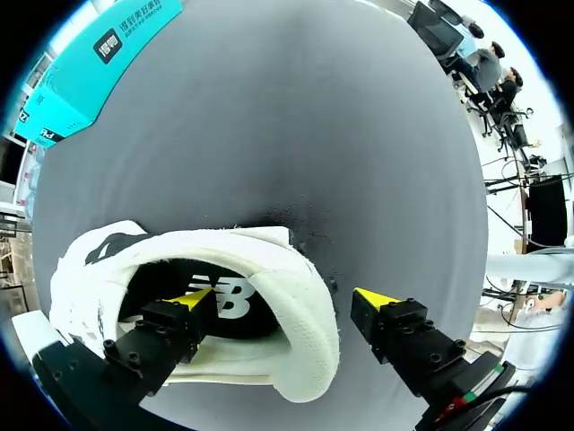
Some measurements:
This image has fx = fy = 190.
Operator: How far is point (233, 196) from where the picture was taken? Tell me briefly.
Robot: The z-distance from the camera to point (233, 196) is 15.9 centimeters.
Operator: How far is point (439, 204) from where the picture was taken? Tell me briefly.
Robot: Looking through the camera, point (439, 204) is about 17.9 centimeters away.
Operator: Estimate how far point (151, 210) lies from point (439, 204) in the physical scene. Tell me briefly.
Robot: The vector from point (439, 204) to point (151, 210) has a length of 32.6 centimeters.
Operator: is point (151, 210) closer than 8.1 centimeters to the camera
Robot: no
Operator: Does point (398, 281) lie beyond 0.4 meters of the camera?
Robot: no
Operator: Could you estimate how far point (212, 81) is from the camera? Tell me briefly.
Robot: Point (212, 81) lies at roughly 16.8 centimeters from the camera.
